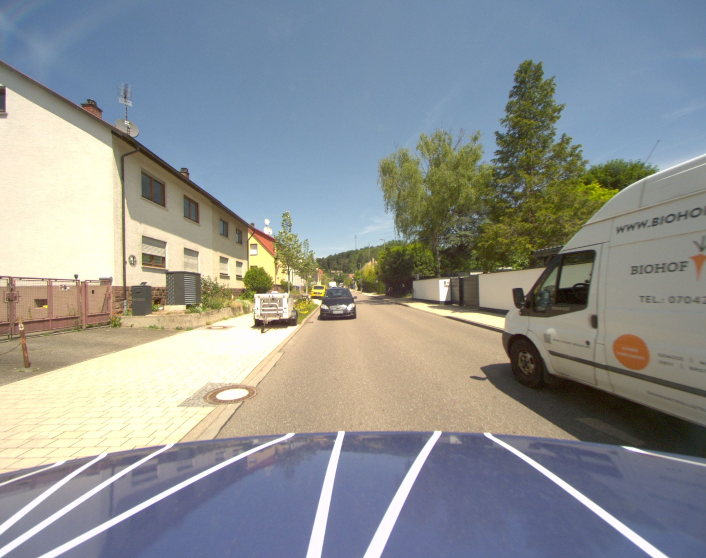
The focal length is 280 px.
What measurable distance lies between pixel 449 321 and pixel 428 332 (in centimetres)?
306

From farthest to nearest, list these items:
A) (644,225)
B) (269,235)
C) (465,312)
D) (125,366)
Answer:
(269,235) > (465,312) > (125,366) > (644,225)

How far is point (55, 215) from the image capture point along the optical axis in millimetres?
10079

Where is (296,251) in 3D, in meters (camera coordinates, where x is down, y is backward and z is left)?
(-1.39, -14.50, 2.88)

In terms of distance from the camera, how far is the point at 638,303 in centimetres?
325

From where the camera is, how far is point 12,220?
394 inches

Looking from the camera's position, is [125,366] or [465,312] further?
[465,312]

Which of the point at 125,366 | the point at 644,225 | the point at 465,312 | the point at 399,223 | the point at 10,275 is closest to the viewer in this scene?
the point at 644,225

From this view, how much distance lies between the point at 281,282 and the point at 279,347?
2996 centimetres

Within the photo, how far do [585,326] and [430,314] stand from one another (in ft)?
40.6

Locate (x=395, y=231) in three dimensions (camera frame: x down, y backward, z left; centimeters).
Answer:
(-432, -2670, -387)

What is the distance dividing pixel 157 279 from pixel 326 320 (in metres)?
7.96

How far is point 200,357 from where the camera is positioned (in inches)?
267

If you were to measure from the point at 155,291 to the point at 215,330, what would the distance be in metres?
4.08

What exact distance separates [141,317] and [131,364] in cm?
504

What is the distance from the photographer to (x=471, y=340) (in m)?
8.33

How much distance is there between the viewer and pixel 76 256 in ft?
33.1

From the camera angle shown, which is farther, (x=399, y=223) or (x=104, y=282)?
(x=399, y=223)

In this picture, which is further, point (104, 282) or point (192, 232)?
point (192, 232)

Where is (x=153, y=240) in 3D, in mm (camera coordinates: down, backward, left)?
(-1713, -12525, 8963)

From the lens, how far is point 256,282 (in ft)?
77.0

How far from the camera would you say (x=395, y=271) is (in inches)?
1252

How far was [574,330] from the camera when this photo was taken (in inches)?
133
